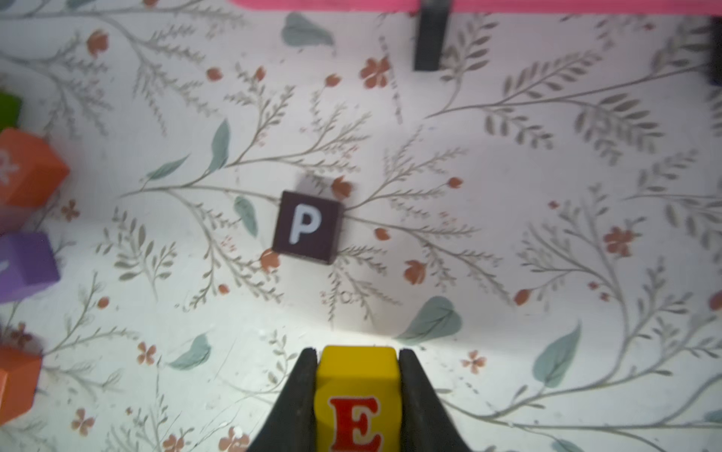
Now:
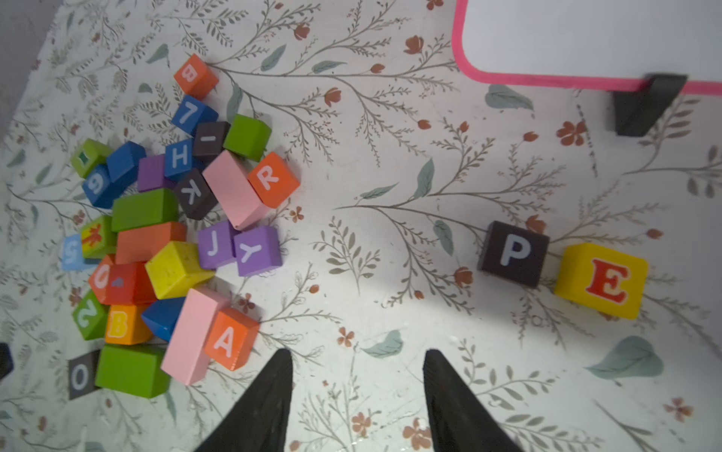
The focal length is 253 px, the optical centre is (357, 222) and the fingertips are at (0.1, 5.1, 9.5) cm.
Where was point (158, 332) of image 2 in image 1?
out of view
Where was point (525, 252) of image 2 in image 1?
[316, 223]
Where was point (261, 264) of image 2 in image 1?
[14, 285]
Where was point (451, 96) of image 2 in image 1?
[242, 34]
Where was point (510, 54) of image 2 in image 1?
out of view
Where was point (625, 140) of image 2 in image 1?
[427, 76]
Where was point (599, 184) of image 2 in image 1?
[403, 132]
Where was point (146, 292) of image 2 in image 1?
out of view
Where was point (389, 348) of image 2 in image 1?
[195, 356]
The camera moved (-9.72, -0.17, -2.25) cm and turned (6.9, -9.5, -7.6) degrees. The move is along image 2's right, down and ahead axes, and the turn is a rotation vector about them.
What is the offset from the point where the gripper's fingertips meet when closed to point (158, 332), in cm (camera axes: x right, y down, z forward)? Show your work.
Match in image 1: out of view, so can't triangulate
Estimated depth: about 20.4 cm
Right of the camera: about -16.1 cm
Down from the camera: about 8.2 cm
Offset = (right, down, depth) - fingertips = (-16.1, 8.2, 20.4) - (0.1, 5.1, 9.5) = (-16.2, 3.1, 10.9) cm
If I closed now, would that point be between the fingertips? no
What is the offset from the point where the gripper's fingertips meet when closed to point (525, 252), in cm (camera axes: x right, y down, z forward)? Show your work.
Match in image 1: (316, 223)
Lens distortion: small
Without the rotation = (316, 223) rotated by (-6.9, 9.5, 7.6) degrees = (356, 251)
Shift in x = 356 - 525 = -169 px
Pixels from centre = 356 - 357 = -1 px
Depth = (focal length * move right - pixels from centre * move ahead) / shift = (253 * (-9.72) - (-1) * (-2.25)) / (-169) = (-2459.16 - 2.25) / (-169) = -2461.41 / (-169) = 14.6 cm
Right of the camera = (x - centre x) * depth / focal length = (525 - 357) * 14.6 / 253 = 9.7 cm
Down from the camera = (y - centre y) * depth / focal length = (252 - 222) * 14.6 / 253 = 1.7 cm
Offset = (right, down, depth) - fingertips = (9.7, 1.7, 14.6) - (0.1, 5.1, 9.5) = (9.6, -3.4, 5.1) cm
If I closed now, would that point be between the fingertips? no
